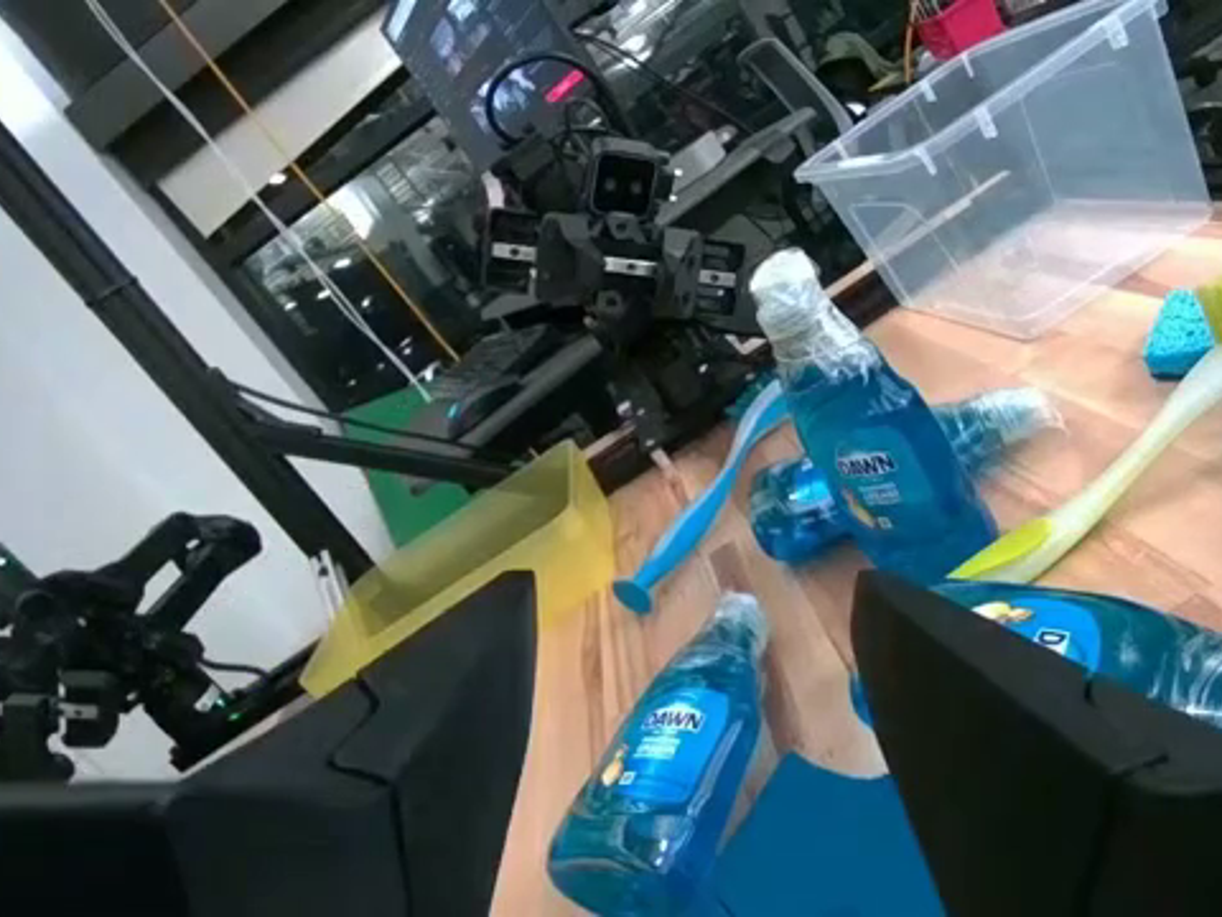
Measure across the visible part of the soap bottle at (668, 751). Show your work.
Physical size ≈ 5.4 cm
Opposite edges: (622, 729), (739, 787)
Size in pixels = √((739 − 622)² + (787 − 729)²) = 131 px
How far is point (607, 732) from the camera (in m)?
0.446
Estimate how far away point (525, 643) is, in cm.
9.6
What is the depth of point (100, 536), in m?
2.458
